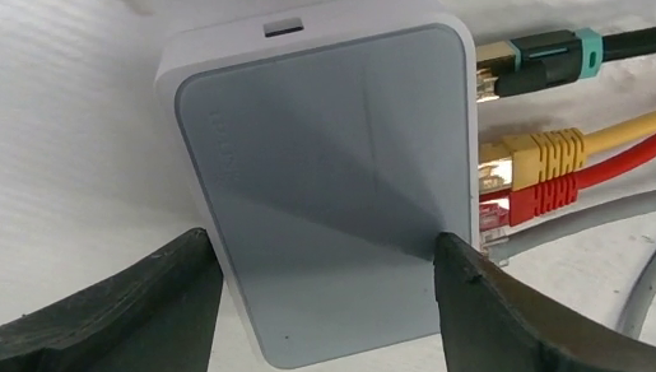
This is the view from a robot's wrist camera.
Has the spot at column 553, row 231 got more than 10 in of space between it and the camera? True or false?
false
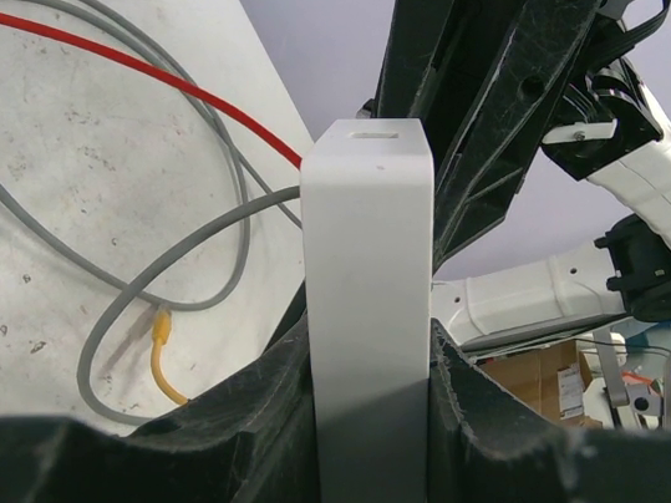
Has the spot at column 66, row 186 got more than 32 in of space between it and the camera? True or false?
false
